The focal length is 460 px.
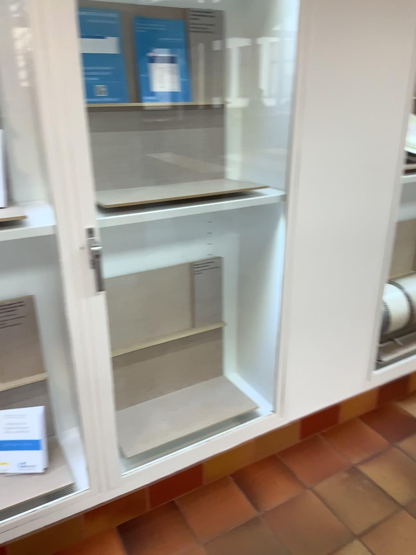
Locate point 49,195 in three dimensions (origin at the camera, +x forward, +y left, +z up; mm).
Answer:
(1257, 429, 208)

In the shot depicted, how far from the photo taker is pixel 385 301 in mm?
2246

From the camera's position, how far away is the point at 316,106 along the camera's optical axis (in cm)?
164

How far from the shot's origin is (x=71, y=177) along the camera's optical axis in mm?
1431

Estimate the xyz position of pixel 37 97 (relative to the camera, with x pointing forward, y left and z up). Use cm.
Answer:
(117, 43, 44)

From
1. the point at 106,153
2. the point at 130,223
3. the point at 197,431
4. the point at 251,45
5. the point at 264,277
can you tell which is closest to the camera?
the point at 130,223

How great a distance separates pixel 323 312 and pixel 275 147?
72 cm

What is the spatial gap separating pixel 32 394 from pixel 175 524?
2.38ft

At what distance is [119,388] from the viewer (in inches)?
76.6

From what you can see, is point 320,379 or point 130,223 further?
point 320,379

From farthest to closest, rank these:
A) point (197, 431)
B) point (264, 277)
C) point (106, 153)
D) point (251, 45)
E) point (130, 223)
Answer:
point (264, 277), point (197, 431), point (251, 45), point (106, 153), point (130, 223)

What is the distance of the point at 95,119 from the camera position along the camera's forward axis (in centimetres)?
159

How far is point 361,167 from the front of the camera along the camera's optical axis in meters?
1.80

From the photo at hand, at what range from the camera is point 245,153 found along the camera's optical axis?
187cm

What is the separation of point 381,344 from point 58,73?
76.0 inches

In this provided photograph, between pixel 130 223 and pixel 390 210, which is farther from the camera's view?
pixel 390 210

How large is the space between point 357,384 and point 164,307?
1.04 m

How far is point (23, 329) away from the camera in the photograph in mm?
1687

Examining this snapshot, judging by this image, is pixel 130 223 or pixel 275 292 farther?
pixel 275 292

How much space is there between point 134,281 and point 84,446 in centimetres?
65

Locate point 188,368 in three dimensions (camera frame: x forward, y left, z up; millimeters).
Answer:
(2135, 86, -450)

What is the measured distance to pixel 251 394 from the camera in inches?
81.5

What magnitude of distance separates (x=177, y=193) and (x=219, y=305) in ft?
2.35
